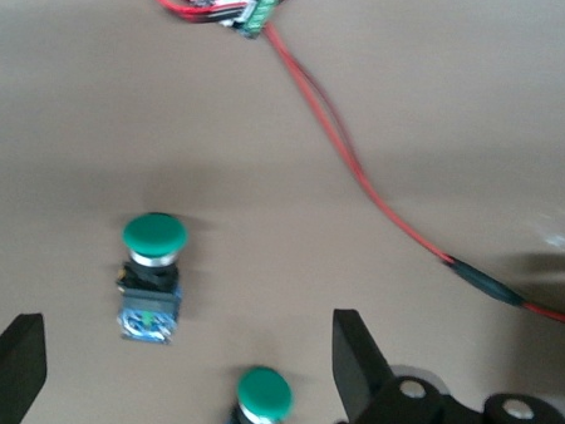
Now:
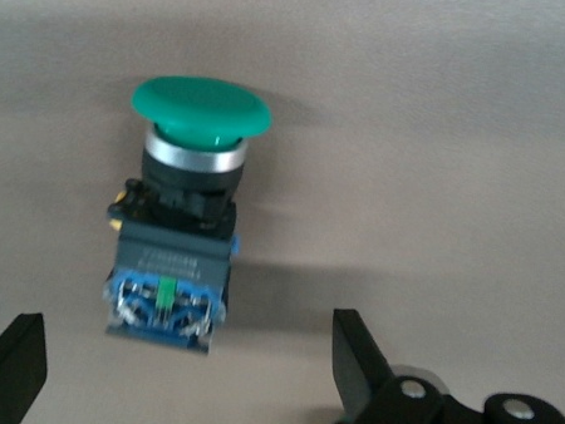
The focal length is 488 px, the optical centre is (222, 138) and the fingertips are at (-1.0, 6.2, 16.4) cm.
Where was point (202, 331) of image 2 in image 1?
[168, 334]
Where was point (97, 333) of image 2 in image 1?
[116, 338]
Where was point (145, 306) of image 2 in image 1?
[138, 325]
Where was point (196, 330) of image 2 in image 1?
[164, 334]
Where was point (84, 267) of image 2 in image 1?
[106, 306]
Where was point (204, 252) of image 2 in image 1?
[162, 299]
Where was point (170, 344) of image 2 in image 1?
[152, 341]
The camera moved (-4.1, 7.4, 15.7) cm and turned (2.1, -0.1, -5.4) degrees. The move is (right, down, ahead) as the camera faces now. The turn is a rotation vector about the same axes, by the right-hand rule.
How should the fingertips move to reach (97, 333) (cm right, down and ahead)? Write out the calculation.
Match in image 1: (116, 338)
Lens distortion: small, but there's too little parallax to triangulate reliably
Depth ≈ 18.3 cm
Right of the camera = (x − centre x) × depth / focal length = (97 − 222) × 18.3 / 488 = -4.7 cm
Down from the camera = (y − centre y) × depth / focal length = (333 − 138) × 18.3 / 488 = 7.3 cm
Offset = (right, down, depth) − fingertips = (-4.7, 7.3, 18.3) − (-1.0, 6.2, 16.4) = (-3.7, 1.1, 1.9) cm
Would the fingertips close on that exact spot? no
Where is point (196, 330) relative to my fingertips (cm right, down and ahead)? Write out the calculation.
Match in image 1: (164, 334)
Lens distortion: small
Corrected for the turn = (164, 334) rotated by (-2.1, 0.1, 5.4) degrees = (145, 349)
Disparity in x = 145 − 196 = -51 px
Pixels from centre = 145 − 222 = -77 px
Depth = (focal length × move right − pixels from centre × move ahead) / disparity = (488 × (-4.1) − (-77) × 15.7) / (-51) = (-2000.8 − (-1208.9)) / (-51) = -791.9 / (-51) = 15.5 cm
Right of the camera = (x − centre x) × depth / focal length = (196 − 222) × 15.5 / 488 = -0.8 cm
Down from the camera = (y − centre y) × depth / focal length = (330 − 138) × 15.5 / 488 = 6.1 cm
Offset = (right, down, depth) − fingertips = (-0.8, 6.1, 15.5) − (-1.0, 6.2, 16.4) = (0.2, -0.1, -0.9) cm
Would the fingertips close on that exact spot? yes
